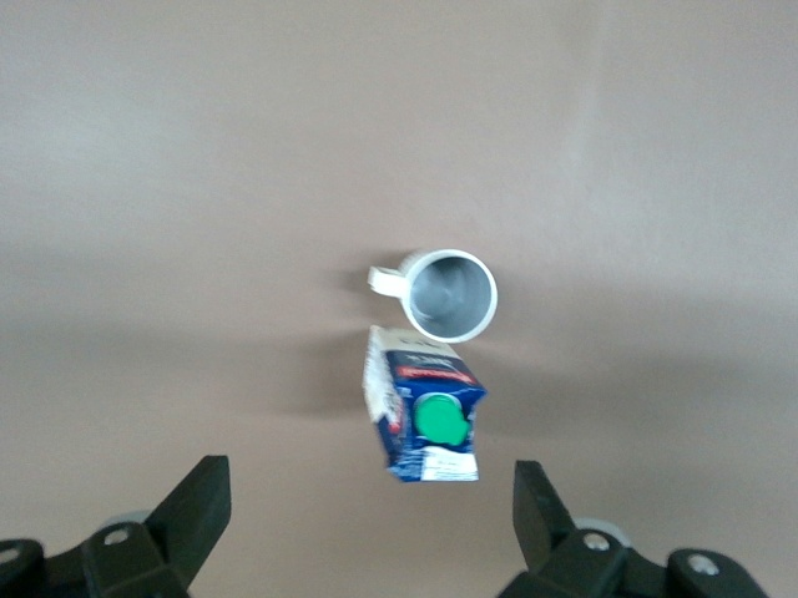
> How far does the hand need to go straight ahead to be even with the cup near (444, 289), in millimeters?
361 millimeters forward.
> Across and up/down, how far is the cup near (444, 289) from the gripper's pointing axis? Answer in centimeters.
Go 5.4 centimeters right and 4.7 centimeters up.
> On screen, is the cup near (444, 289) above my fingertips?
Yes.
